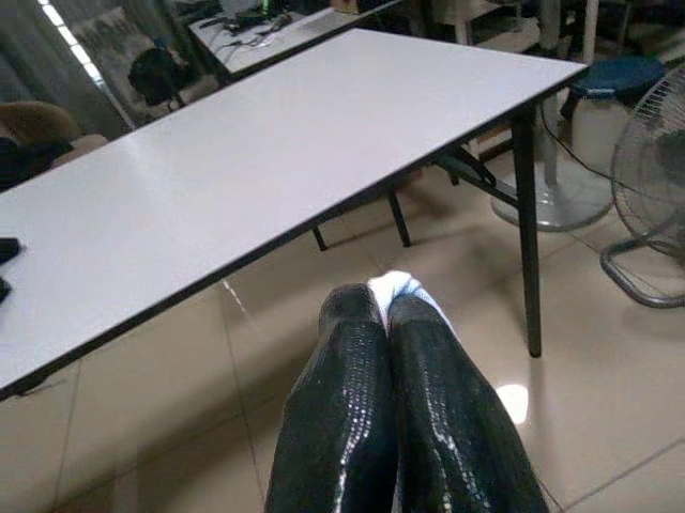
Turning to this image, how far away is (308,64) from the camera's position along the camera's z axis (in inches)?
36.90

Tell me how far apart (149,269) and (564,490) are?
83.6 cm

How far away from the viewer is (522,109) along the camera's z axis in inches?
22.47

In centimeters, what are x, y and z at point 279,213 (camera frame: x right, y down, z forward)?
(-7.9, -5.3, 53.0)

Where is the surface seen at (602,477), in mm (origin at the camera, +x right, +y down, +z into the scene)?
(488, 419, 816)

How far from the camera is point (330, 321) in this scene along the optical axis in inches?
3.36

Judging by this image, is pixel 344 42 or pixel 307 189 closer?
pixel 307 189

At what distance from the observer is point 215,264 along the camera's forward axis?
1.618ft

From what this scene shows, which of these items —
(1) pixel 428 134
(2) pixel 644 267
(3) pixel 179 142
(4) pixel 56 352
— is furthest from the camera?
(2) pixel 644 267

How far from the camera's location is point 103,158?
891mm

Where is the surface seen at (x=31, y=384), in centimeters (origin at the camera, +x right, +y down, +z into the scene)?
(-33.1, 13.5, 45.7)

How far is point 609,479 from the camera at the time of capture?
81.1 cm

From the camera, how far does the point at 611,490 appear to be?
80.0 centimetres

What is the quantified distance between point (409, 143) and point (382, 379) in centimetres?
52.9

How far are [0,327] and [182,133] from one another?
48.0 cm

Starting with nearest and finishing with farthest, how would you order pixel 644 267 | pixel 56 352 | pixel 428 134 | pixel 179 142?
1. pixel 56 352
2. pixel 428 134
3. pixel 179 142
4. pixel 644 267

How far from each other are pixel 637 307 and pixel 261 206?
3.108 ft

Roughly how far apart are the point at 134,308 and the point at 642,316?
1068 millimetres

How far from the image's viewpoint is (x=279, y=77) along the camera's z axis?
0.933 m

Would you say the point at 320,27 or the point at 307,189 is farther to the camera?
the point at 320,27

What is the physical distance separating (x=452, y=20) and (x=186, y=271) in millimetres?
1152

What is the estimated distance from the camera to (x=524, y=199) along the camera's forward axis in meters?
0.763

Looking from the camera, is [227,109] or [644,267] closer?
[227,109]
